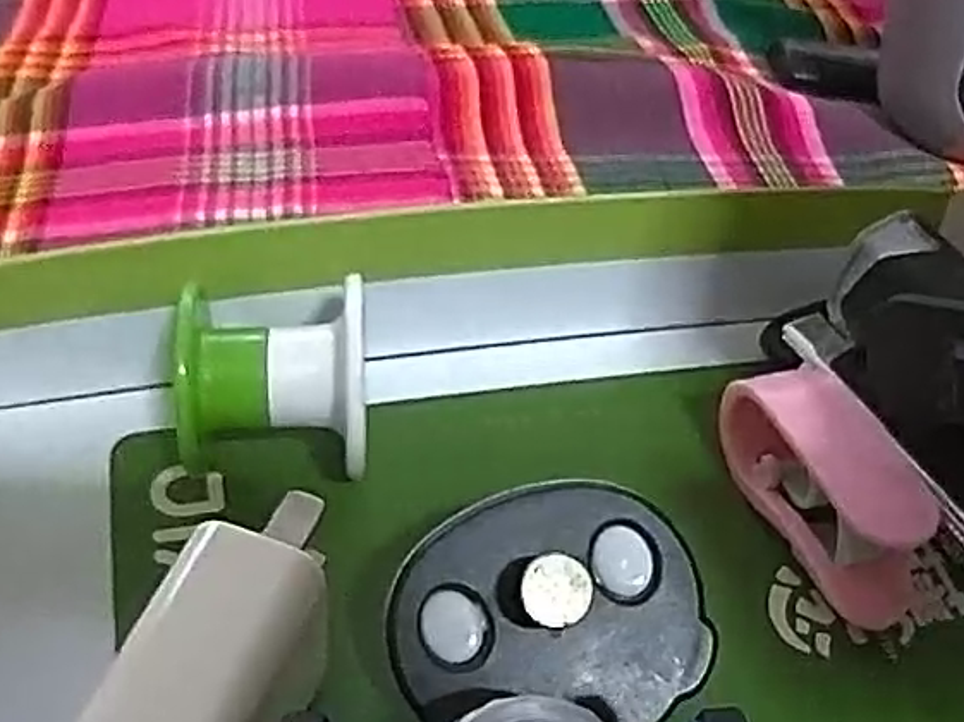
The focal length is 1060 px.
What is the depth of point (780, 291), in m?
0.214
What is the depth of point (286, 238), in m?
0.174
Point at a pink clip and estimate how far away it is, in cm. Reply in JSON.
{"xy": [787, 427], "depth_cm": 17.1}
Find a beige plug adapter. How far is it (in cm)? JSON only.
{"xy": [225, 652], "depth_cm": 12.2}
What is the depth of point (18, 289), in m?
0.166
